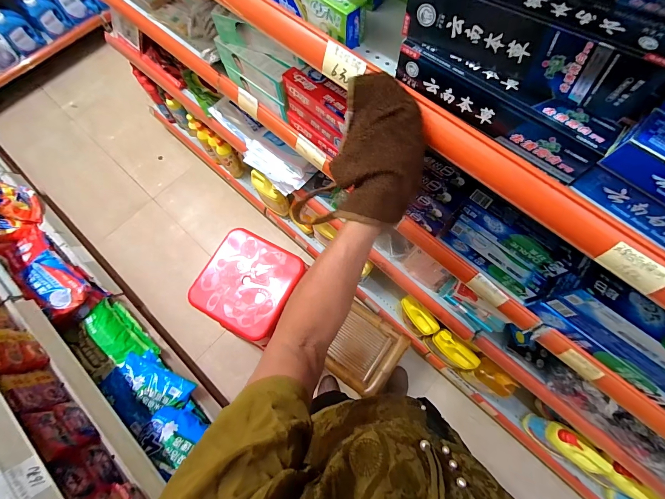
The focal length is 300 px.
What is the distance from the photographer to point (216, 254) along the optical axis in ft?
3.114

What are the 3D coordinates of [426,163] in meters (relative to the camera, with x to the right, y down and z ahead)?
(0.174, -0.160, 0.550)

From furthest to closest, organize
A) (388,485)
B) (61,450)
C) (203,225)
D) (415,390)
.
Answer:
(203,225)
(415,390)
(61,450)
(388,485)

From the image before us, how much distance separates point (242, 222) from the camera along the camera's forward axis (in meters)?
1.549

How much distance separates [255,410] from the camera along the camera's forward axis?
232 millimetres

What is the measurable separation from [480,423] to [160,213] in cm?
177.8

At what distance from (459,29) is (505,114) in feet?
0.312

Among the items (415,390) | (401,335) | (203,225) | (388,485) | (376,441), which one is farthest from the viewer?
(203,225)

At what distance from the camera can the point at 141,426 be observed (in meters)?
0.946

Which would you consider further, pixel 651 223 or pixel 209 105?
pixel 209 105

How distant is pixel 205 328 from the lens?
1.324 m

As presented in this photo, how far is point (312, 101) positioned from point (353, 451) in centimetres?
57.0

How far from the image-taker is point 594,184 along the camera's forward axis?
11.91 inches

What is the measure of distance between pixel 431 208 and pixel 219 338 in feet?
3.770

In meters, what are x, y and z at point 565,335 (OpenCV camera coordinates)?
(0.409, 0.151, 0.521)

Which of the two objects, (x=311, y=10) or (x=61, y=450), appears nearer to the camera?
(x=311, y=10)

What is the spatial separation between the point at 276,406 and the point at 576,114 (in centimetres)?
38.2

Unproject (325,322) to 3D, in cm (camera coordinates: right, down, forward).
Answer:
(-0.8, 8.1, 33.2)

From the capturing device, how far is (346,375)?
983 millimetres

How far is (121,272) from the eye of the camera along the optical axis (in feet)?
4.666

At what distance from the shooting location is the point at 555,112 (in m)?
0.287

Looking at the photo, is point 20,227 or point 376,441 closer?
point 376,441

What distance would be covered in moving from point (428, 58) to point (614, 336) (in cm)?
48.9
